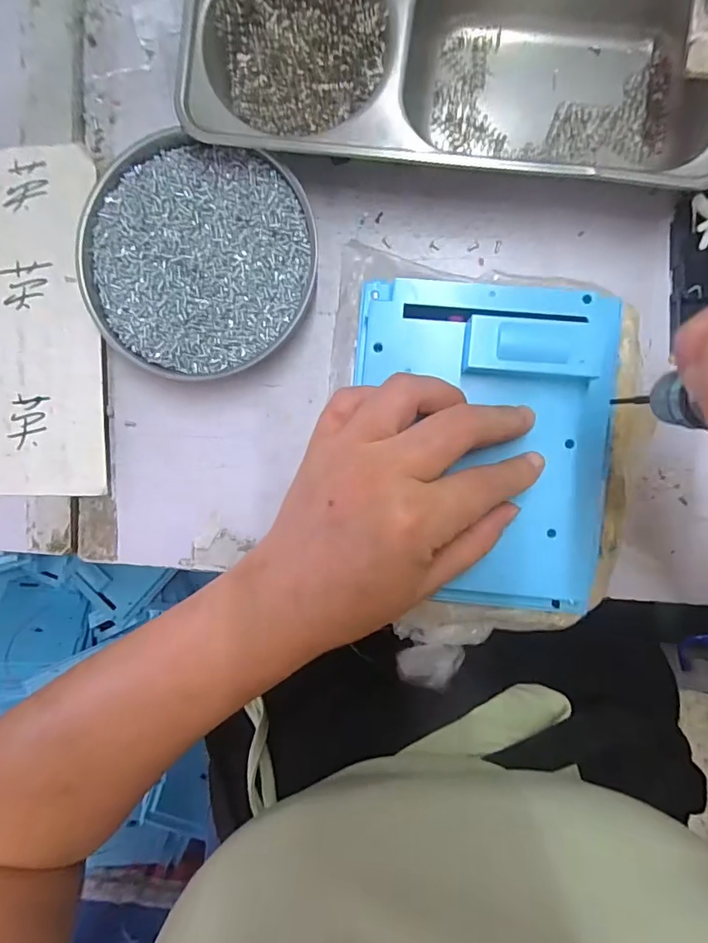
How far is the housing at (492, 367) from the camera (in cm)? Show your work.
Edges: (494, 283), (494, 609)
Actual size: about 15.9 cm
Apparent size = 609 - 283 = 326 px
Focal length: about 490 px
Distance = focal length * actual size / apparent size = 490 * 15.9 / 326 = 23.9 cm
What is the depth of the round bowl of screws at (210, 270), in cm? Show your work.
Edges: (175, 127), (175, 380)
Actual size: about 14.8 cm
Apparent size = 380 - 127 = 253 px
Distance = focal length * actual size / apparent size = 490 * 14.8 / 253 = 28.7 cm
